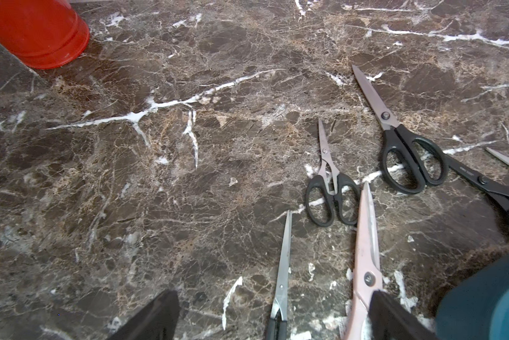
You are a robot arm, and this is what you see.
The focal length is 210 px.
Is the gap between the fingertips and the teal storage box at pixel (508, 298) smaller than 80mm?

no

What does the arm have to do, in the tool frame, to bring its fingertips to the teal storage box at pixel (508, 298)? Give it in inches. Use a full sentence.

In the end effector's own frame, reaching the teal storage box at pixel (508, 298) takes a move of 6.1in right, 1.4in down and 1.1in forward.

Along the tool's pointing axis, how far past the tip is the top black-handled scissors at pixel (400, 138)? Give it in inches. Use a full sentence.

The along-axis distance from the fingertips to the top black-handled scissors at pixel (400, 138) works out to 6.6in.

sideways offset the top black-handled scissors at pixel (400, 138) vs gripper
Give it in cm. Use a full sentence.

In the left-right direction, the top black-handled scissors at pixel (400, 138) is displaced from the claw by 14.3cm right.

